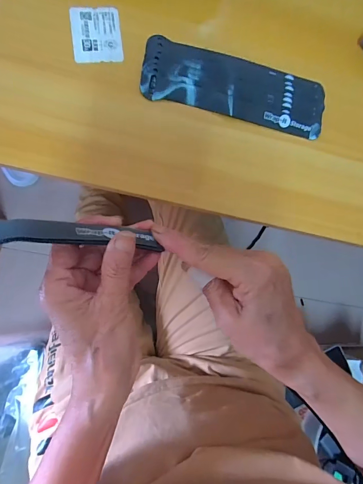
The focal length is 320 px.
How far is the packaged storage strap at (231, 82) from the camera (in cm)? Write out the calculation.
Opposite edges: (142, 64), (324, 110)
Real size ≈ 20.3 cm
Size in the image = √((324 - 142)² + (110 - 64)²) = 188 px
Distance = focal length × real size / size in the image = 320 × 20.3 / 188 = 34.6 cm
